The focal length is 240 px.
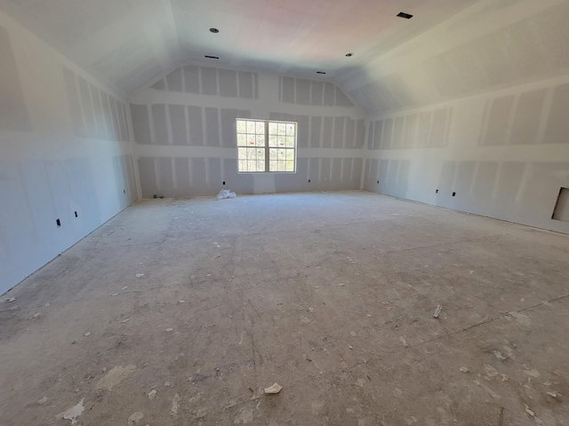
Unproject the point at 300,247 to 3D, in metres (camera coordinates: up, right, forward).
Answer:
(-0.45, 0.22, 3.22)

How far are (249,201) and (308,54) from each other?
3694mm

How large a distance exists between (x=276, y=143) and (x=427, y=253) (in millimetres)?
5495

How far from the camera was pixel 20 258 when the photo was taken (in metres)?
2.33

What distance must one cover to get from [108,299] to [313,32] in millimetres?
5162

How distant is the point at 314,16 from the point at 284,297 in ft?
14.5

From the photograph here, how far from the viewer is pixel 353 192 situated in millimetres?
8172

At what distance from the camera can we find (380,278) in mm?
2436

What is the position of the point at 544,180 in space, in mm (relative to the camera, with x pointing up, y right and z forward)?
(557, 4463, 4188)

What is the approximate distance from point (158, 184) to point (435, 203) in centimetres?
719

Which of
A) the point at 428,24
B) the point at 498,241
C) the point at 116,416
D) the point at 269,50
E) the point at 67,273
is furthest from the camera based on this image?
the point at 269,50

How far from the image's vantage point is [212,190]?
6.97 meters

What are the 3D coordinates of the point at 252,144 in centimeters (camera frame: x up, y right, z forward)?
(203, -93, 719)

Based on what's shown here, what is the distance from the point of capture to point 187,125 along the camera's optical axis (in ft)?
21.1

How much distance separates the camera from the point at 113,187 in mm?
4746

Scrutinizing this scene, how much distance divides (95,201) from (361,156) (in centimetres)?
747

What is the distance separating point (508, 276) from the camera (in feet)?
8.20

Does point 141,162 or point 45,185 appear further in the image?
point 141,162

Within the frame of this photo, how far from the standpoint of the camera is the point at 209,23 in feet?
14.0

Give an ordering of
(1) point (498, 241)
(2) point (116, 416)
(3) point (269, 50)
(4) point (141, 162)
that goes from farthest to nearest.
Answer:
(4) point (141, 162) → (3) point (269, 50) → (1) point (498, 241) → (2) point (116, 416)

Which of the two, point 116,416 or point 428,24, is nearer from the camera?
point 116,416

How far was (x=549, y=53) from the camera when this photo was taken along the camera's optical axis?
146 inches

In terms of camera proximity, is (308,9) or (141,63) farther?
(141,63)
